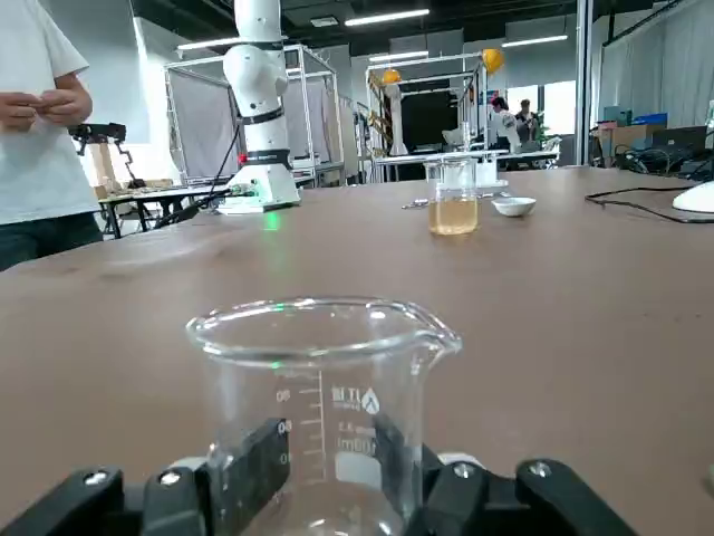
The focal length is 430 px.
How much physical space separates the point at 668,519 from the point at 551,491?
7.2 centimetres

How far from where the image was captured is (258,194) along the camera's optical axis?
1.124m

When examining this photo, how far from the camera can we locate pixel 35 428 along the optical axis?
22.1cm

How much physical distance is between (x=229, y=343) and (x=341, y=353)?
2.48 inches

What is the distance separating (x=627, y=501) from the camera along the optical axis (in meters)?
0.145

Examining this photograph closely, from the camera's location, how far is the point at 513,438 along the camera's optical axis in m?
0.181

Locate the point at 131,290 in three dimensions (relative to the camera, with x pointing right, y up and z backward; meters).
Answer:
(-0.247, -0.023, -0.467)

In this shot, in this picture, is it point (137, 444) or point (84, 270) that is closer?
point (137, 444)

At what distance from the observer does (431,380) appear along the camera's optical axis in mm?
234

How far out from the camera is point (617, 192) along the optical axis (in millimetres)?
843

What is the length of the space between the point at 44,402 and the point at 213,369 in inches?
7.87

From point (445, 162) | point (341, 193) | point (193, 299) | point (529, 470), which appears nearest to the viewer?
point (529, 470)

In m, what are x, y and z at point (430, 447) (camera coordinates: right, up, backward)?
(0.030, -0.074, -0.181)

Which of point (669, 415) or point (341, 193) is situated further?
point (341, 193)

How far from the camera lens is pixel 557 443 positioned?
176mm

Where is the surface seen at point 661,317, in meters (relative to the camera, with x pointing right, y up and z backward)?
(0.200, -0.032, -0.284)

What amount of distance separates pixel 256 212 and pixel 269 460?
1.057 meters

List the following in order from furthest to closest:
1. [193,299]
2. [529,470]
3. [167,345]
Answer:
1. [193,299]
2. [167,345]
3. [529,470]

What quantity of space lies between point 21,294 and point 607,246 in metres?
0.663

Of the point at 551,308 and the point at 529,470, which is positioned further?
the point at 551,308

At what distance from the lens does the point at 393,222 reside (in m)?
0.765

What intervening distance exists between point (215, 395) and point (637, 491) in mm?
145

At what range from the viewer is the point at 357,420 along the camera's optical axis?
0.114m
